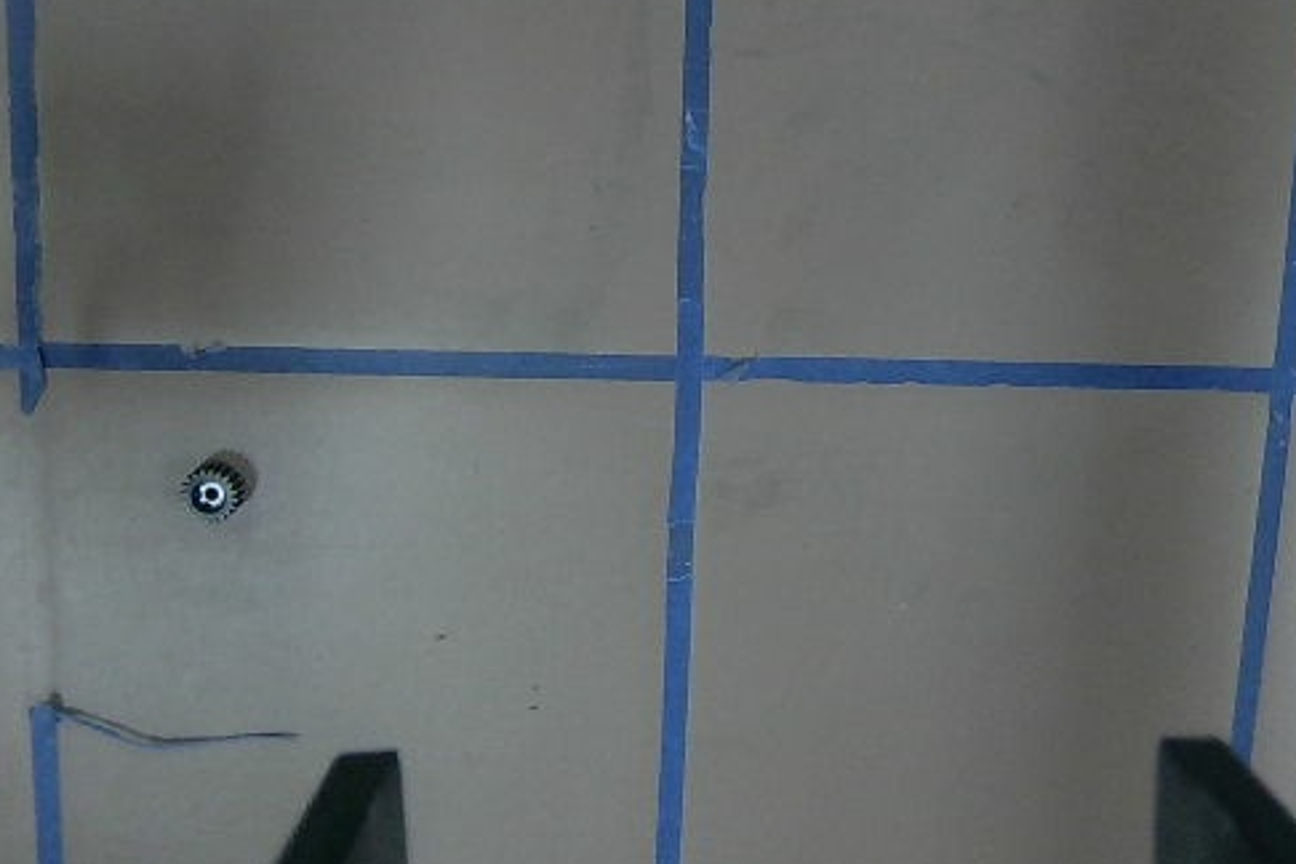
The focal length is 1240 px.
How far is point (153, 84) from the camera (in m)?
0.45
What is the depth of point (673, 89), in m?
0.46
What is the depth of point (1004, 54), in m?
0.47
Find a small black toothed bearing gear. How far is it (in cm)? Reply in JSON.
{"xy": [222, 484], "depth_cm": 46.9}
